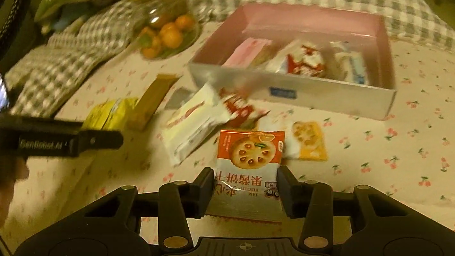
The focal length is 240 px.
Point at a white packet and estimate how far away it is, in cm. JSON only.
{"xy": [193, 122], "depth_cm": 25.9}
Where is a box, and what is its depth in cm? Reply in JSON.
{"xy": [282, 23], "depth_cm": 41.3}
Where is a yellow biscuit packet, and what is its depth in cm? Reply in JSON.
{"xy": [304, 136], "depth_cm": 23.1}
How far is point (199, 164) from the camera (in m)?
0.249
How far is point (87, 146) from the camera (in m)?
0.161
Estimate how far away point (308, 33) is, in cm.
38.7
